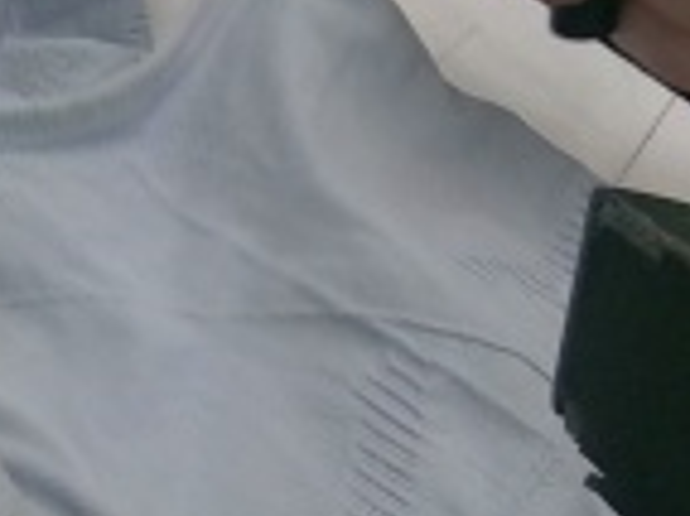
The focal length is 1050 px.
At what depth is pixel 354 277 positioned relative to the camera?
333 millimetres

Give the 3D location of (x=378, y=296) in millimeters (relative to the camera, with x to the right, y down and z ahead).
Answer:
(9, 12, 330)

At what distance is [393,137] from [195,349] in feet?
0.426

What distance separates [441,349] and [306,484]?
0.223 feet

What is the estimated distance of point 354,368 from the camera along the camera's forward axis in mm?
314

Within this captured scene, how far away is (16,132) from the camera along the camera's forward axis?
12.00 inches

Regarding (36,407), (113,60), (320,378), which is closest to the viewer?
(36,407)

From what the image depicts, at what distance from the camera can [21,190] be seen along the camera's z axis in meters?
0.296

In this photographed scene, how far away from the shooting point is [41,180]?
0.303 meters

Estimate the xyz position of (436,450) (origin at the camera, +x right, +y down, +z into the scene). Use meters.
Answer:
(0.025, 0.055, 0.302)

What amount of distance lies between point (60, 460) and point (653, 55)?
0.813 ft

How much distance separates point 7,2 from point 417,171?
0.502 feet

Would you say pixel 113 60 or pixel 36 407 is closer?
pixel 36 407

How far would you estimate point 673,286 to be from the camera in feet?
0.321

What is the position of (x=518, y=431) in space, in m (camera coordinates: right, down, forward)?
(0.049, 0.052, 0.319)

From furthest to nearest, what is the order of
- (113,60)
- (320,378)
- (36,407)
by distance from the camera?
(113,60) → (320,378) → (36,407)

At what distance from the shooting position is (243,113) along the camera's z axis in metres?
0.354

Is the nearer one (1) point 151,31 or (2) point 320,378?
(2) point 320,378

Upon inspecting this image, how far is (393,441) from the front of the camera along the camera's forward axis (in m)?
0.300

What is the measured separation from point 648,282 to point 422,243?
25.6 centimetres

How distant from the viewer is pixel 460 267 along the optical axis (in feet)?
1.186

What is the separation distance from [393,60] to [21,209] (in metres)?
0.164
